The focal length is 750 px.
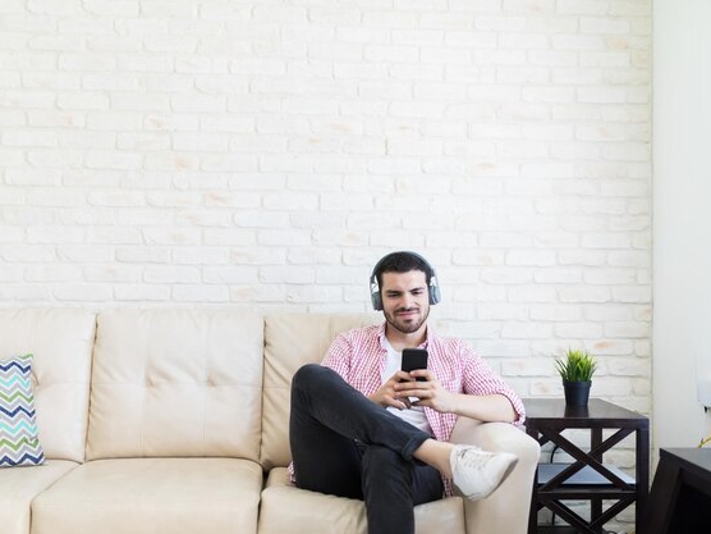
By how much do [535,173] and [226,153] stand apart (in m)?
1.25

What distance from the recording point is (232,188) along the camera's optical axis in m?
3.00

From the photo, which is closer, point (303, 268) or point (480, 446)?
point (480, 446)

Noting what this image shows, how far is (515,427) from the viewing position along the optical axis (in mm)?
2389

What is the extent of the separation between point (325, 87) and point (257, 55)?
302mm

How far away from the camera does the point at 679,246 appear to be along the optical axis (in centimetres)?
287

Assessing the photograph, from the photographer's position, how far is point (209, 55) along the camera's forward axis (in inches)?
118

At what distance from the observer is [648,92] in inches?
122

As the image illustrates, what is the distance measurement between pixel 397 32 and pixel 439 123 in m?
0.41

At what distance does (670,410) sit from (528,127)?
49.3 inches

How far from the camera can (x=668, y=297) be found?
2960 millimetres

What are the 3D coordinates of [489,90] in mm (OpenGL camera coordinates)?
(546, 722, -3060)

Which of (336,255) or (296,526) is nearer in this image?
(296,526)

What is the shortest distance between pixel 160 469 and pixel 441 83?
5.98 ft

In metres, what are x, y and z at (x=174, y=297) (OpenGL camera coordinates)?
(-0.72, -0.12, -2.98)

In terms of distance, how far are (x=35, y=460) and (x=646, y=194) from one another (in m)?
2.51

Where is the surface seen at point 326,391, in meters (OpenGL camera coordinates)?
(-0.08, -0.36, -2.14)

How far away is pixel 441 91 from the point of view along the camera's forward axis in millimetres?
3047

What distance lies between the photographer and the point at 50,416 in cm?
257

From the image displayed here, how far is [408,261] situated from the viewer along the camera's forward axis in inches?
98.4

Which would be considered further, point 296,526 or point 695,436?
point 695,436
